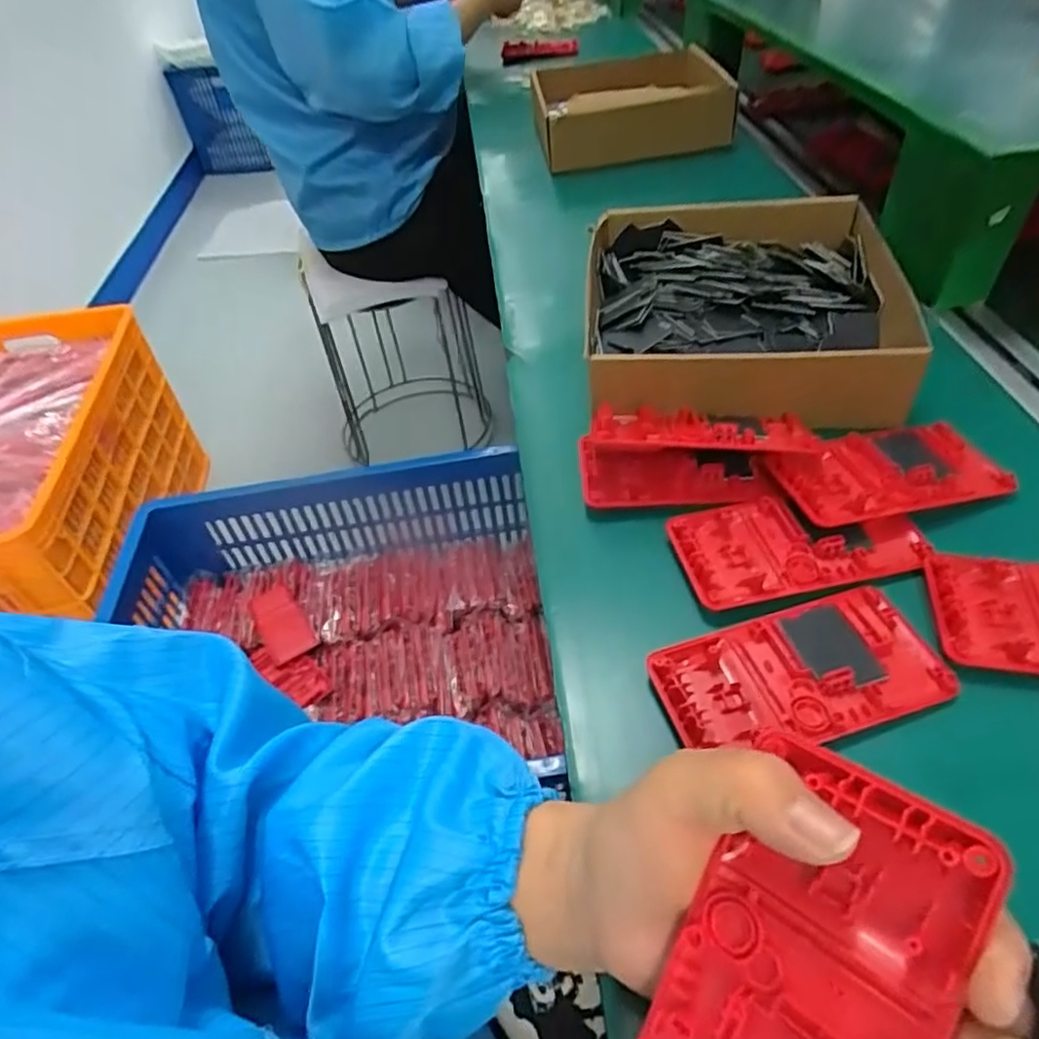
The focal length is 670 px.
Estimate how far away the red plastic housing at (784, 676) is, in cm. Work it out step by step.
Edges: (669, 724), (925, 641)
Actual size: about 11.8 cm
Apparent size = sqrt((925 - 669)^2 + (724 - 641)^2) = 269 px
Distance = focal length * actual size / apparent size = 670 * 11.8 / 269 = 29.4 cm
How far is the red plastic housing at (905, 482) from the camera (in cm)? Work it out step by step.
Edges: (764, 458), (1015, 490)
Actual size: about 13.7 cm
Apparent size = sqrt((1015 - 764)^2 + (490 - 458)^2) = 253 px
Distance = focal length * actual size / apparent size = 670 * 13.7 / 253 = 36.3 cm
